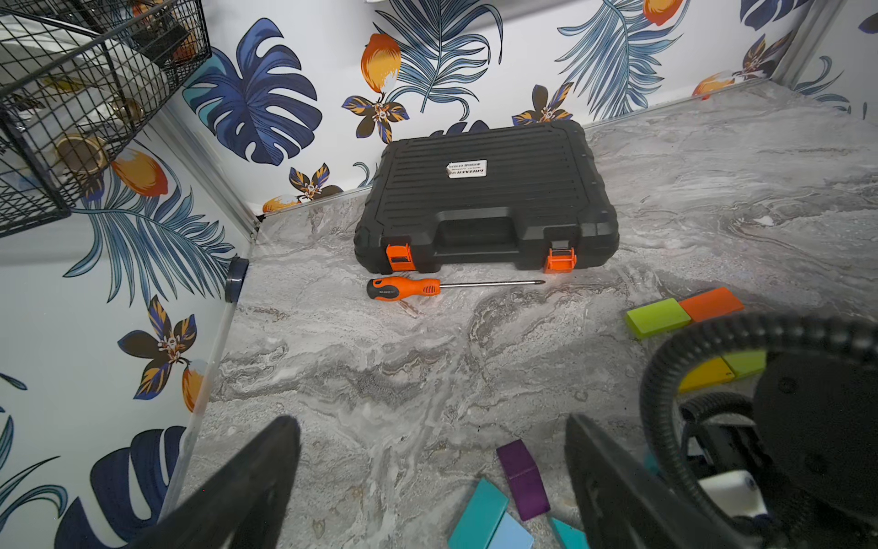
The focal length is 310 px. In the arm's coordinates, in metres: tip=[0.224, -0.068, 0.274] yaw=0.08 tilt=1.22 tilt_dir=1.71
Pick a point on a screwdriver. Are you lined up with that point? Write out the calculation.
Screwdriver: at (391, 288)
Where the gripper would land if lowered straight down: (477, 519)
Gap right in the picture ≈ -0.100 m
Gap up in the picture ≈ 0.247 m
Picture right, in the arm's axes = (cos(yaw), sin(yaw)) = (cos(0.08), sin(0.08)) = (0.997, 0.080)
Picture up, in the arm's axes = (-sin(yaw), cos(yaw)) = (-0.080, 0.997)
Move = gap right × picture right + gap up × picture up = -0.100 × (0.997, 0.080) + 0.247 × (-0.080, 0.997) = (-0.119, 0.238) m
Goal = tip + move = (0.224, -0.068) + (-0.119, 0.238) = (0.105, 0.170) m
Length of the move = √((-0.119)² + 0.238²) = 0.266 m
Lined up (within 0.02 m)? 0.266 ≥ 0.02, so no
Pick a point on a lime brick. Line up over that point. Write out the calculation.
Lime brick: at (660, 317)
Where the gripper would land if lowered straight down: (477, 519)
Gap right in the picture ≈ 0.232 m
Gap up in the picture ≈ 0.171 m
Picture right, in the arm's axes = (cos(yaw), sin(yaw)) = (cos(0.08), sin(0.08)) = (0.997, 0.080)
Picture up, in the arm's axes = (-sin(yaw), cos(yaw)) = (-0.080, 0.997)
Move = gap right × picture right + gap up × picture up = 0.232 × (0.997, 0.080) + 0.171 × (-0.080, 0.997) = (0.218, 0.189) m
Goal = tip + move = (0.224, -0.068) + (0.218, 0.189) = (0.442, 0.121) m
Length of the move = √(0.218² + 0.189²) = 0.289 m
Lined up before the move (within 0.02 m)? 0.289 ≥ 0.02, so no
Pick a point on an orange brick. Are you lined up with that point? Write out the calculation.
Orange brick: at (711, 304)
Where the gripper would land if lowered straight down: (477, 519)
Gap right in the picture ≈ 0.291 m
Gap up in the picture ≈ 0.180 m
Picture right, in the arm's axes = (cos(yaw), sin(yaw)) = (cos(0.08), sin(0.08)) = (0.997, 0.080)
Picture up, in the arm's axes = (-sin(yaw), cos(yaw)) = (-0.080, 0.997)
Move = gap right × picture right + gap up × picture up = 0.291 × (0.997, 0.080) + 0.180 × (-0.080, 0.997) = (0.276, 0.203) m
Goal = tip + move = (0.224, -0.068) + (0.276, 0.203) = (0.500, 0.135) m
Length of the move = √(0.276² + 0.203²) = 0.343 m
Lined up (within 0.02 m)? 0.343 ≥ 0.02, so no
